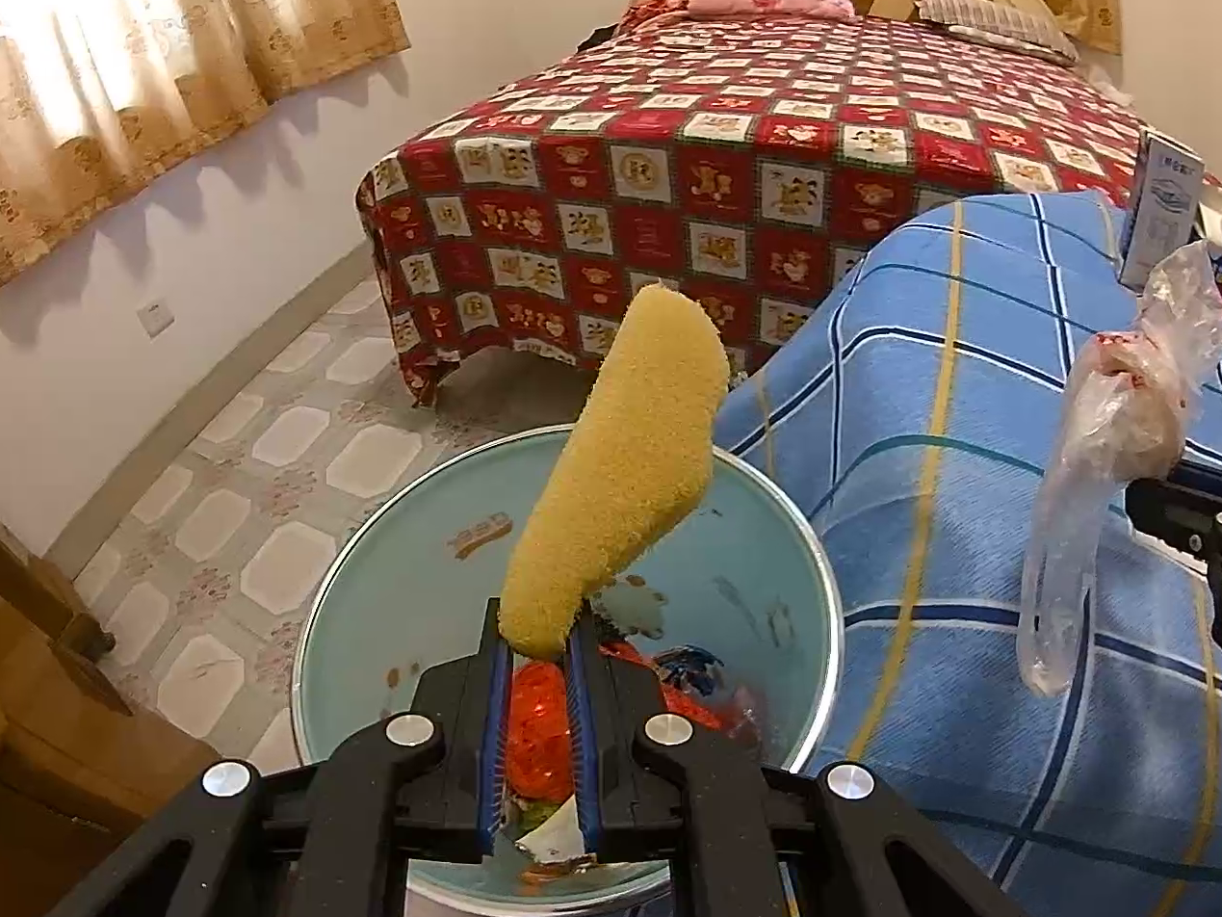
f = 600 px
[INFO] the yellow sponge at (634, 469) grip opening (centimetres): 2.7
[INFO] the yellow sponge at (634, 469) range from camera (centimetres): 11.2
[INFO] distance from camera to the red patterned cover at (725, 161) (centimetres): 63.2
